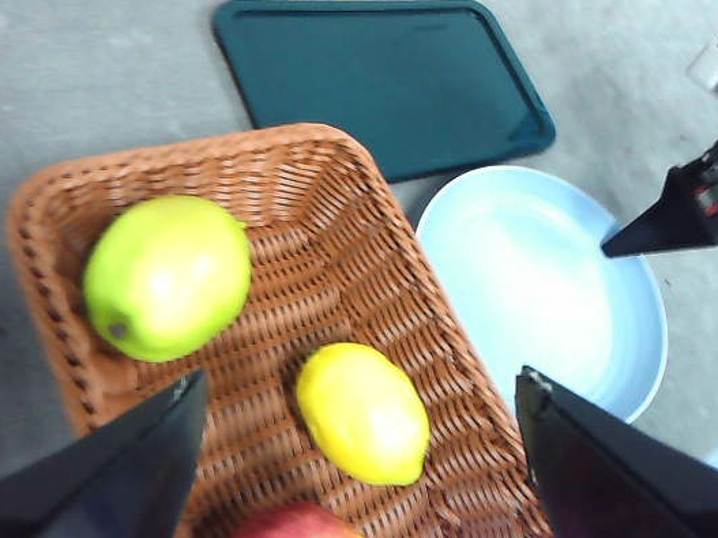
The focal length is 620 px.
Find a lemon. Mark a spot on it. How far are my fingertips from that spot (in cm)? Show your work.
Where the fingertips would meet: pixel (368, 412), depth ≈ 12.3 cm
Lemon: pixel (363, 412), depth ≈ 30.0 cm
Forward = object depth − fingertip depth = 30.0 − 12.3 = 17.7 cm
Right of the fingertips ≈ -0.1 cm
Down from the fingertips ≈ 4.2 cm
Distance = √(forward² + right² + down²) = √(17.7² + (-0.1)² + 4.2²) = 18.2 cm
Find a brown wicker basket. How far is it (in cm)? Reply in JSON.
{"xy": [324, 194], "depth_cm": 38.6}
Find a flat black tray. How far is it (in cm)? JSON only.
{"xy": [380, 79], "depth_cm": 49.3}
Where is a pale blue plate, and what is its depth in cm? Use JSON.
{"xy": [530, 275], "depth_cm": 46.8}
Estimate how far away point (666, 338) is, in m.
0.47
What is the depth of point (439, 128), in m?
0.49
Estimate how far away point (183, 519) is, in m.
0.30
